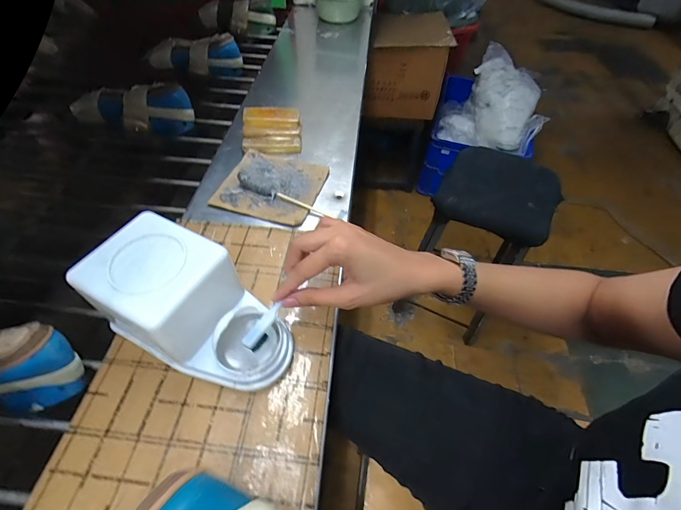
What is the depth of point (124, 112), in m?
0.626
